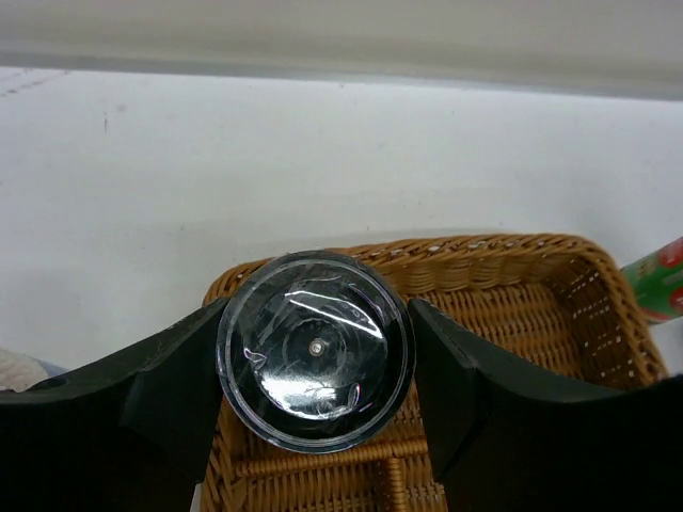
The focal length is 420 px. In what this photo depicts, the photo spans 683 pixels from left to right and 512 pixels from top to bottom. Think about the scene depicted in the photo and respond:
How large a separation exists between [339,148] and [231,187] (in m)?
0.108

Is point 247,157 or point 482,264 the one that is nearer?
point 482,264

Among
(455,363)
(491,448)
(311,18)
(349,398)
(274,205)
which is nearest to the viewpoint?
(491,448)

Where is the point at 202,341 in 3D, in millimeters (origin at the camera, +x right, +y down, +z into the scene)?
(-36, 22, 115)

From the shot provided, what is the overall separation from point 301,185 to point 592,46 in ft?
1.134

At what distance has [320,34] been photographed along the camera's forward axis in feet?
1.366

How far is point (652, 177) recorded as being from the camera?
415 mm

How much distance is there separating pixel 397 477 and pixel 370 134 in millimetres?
298

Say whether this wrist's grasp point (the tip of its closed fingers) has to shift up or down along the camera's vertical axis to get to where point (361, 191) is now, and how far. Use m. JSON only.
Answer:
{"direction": "up", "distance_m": 0.080}

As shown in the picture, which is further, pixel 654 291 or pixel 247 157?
pixel 247 157

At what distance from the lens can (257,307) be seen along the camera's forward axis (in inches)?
5.01

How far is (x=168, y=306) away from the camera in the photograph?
12.53 inches

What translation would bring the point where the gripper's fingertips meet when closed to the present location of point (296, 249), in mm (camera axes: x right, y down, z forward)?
(-27, -27, 198)

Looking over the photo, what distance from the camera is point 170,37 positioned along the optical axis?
414mm

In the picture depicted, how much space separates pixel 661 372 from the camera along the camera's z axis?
0.875 feet

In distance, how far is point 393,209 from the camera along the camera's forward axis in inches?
14.63

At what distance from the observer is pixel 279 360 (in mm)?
123

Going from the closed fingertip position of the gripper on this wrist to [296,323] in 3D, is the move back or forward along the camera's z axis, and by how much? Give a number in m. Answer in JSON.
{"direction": "back", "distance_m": 0.024}

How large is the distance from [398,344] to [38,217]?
0.343m

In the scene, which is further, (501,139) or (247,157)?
(501,139)

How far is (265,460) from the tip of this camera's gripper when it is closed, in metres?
0.128

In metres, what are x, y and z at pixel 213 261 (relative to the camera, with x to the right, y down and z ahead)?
(-0.097, 0.000, 0.336)

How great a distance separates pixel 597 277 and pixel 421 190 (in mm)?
159

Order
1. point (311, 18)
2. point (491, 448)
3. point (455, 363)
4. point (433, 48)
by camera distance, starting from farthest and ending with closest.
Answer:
point (433, 48)
point (311, 18)
point (455, 363)
point (491, 448)

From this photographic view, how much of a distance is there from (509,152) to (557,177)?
0.171ft

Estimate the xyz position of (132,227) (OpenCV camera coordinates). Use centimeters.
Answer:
(-16.6, -2.8, 34.2)

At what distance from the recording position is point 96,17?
392mm
